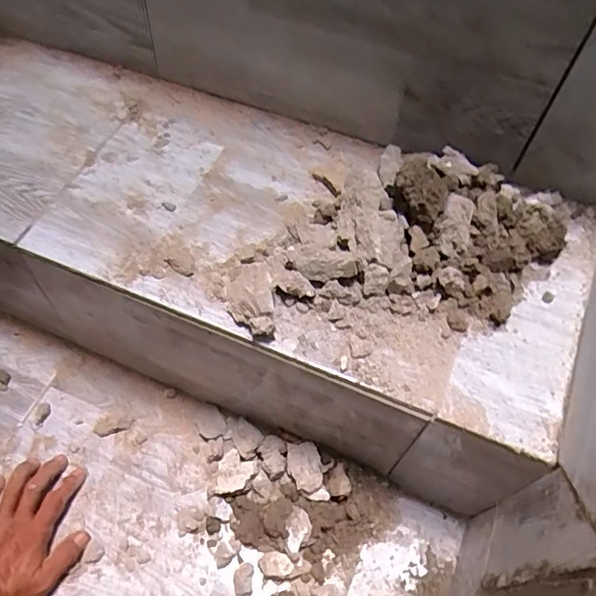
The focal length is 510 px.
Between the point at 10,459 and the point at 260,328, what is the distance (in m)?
0.350

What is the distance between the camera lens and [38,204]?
500 millimetres

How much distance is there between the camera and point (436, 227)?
474 millimetres

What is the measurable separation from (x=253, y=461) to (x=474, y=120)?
1.323ft

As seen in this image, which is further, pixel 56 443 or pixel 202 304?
pixel 56 443

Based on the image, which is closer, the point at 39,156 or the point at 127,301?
the point at 127,301

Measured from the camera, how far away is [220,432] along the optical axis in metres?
0.560

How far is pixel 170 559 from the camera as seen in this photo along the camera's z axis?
48.9 cm

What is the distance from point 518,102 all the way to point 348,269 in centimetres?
21.3

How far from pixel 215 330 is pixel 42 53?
451mm

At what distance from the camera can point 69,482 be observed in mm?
516

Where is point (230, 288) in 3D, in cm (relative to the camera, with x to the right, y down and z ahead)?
(-6.0, -0.8, 44.9)

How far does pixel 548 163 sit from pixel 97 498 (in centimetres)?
56.8

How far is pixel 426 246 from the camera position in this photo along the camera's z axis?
468 millimetres

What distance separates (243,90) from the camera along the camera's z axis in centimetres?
58.5

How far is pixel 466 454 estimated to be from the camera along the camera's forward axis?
42.5 centimetres

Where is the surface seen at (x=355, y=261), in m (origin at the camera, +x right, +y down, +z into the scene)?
(0.048, -0.029, 0.449)

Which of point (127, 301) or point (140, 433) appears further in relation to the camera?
point (140, 433)

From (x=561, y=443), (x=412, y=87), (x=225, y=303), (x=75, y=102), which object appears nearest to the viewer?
(x=561, y=443)

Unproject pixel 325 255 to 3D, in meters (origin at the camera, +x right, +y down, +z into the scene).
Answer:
(0.022, -0.035, 0.447)

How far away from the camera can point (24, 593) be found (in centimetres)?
43.9

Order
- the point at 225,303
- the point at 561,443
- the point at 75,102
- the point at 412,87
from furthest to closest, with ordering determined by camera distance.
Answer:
the point at 75,102
the point at 412,87
the point at 225,303
the point at 561,443

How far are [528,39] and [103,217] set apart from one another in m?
0.394
